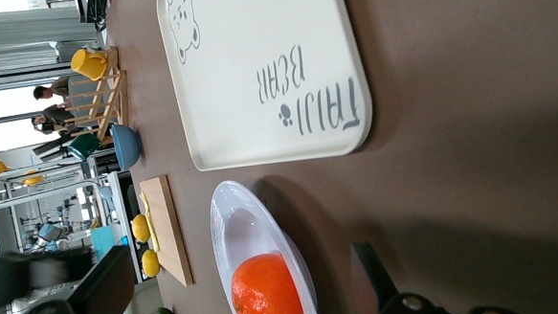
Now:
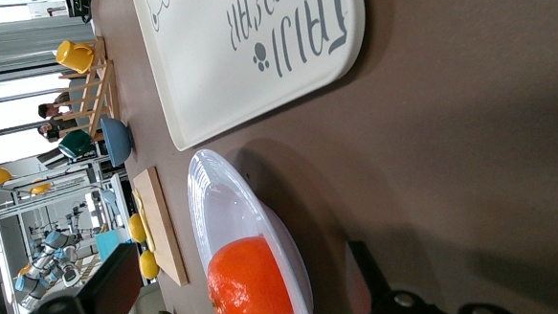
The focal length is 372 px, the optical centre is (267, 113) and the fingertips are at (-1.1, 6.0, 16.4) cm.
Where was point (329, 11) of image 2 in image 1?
[345, 100]
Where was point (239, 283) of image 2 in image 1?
[260, 293]
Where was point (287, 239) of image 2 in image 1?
[299, 258]
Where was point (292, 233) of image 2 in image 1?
[301, 251]
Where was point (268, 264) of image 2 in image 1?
[284, 277]
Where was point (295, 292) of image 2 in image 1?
[307, 301]
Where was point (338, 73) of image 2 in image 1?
[351, 149]
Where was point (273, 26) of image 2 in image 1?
[298, 96]
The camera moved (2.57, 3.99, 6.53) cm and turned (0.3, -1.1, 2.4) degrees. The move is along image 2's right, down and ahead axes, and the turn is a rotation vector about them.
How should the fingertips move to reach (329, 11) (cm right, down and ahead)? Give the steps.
Same point in image 1: (345, 100)
Lens distortion: small
With the camera's turn undone = (345, 100) rotated by (-0.3, 1.1, -2.4) degrees = (352, 98)
Disparity in y = 98 - 11 = 87 px
Pixels from centre = 98 - 113 = -15 px
Depth = (focal length * move down - pixels from centre * move ahead) / disparity = (372 * 3.99 - (-15) * 6.53) / 87 = (1484.28 - (-97.95)) / 87 = 1582.23 / 87 = 18.2 cm
Right of the camera = (x - centre x) * depth / focal length = (329 - 267) * 18.2 / 372 = 3.0 cm
Down from the camera = (y - centre y) * depth / focal length = (11 - 113) * 18.2 / 372 = -5.0 cm
From the fingertips = (right, down, depth) - fingertips = (3.0, -5.0, 18.2) - (-1.1, 6.0, 16.4) = (4.1, -11.0, 1.8) cm
Would closing now pinch that exact spot? no
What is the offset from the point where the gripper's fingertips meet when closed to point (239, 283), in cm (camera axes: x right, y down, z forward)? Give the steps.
Same point in image 1: (260, 293)
Lens distortion: small
With the camera's turn undone = (260, 293) rotated by (-0.3, 1.1, -2.4) degrees = (275, 295)
Disparity in x = 275 - 239 = 36 px
Pixels from centre = 275 - 267 = 8 px
Depth = (focal length * move right - pixels from centre * move ahead) / disparity = (372 * 2.57 - 8 * 6.53) / 36 = (956.04 - 52.24) / 36 = 903.8 / 36 = 25.1 cm
Right of the camera = (x - centre x) * depth / focal length = (239 - 267) * 25.1 / 372 = -1.9 cm
Down from the camera = (y - centre y) * depth / focal length = (283 - 113) * 25.1 / 372 = 11.5 cm
From the fingertips = (right, down, depth) - fingertips = (-1.9, 11.5, 25.1) - (-1.1, 6.0, 16.4) = (-0.8, 5.5, 8.7) cm
Would closing now pinch that exact spot? no
